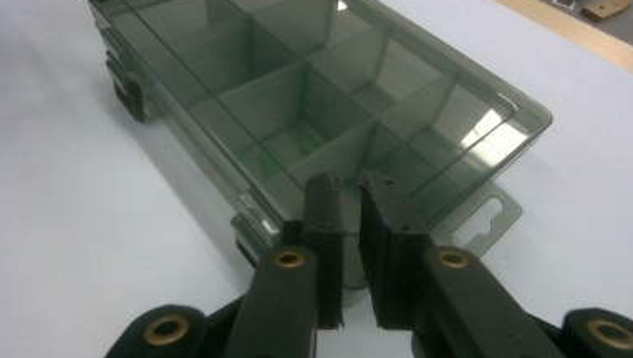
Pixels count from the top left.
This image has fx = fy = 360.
From the camera's viewpoint, the closer of the surface at (251, 246) and the surface at (73, 246) is the surface at (251, 246).
Of the surface at (0, 88) and the surface at (146, 252), the camera is closer to the surface at (146, 252).
Going straight from the surface at (251, 246) to the surface at (108, 300) covers 69 mm.
From where the picture was taken, the surface at (98, 171) is about 176 mm away.
As the crow flies, the surface at (0, 88) to the surface at (146, 252) is 141 mm.
The distance from the camera to the surface at (108, 300) is 142 mm.
From the look of it, the surface at (507, 179) is 202 mm from the camera.
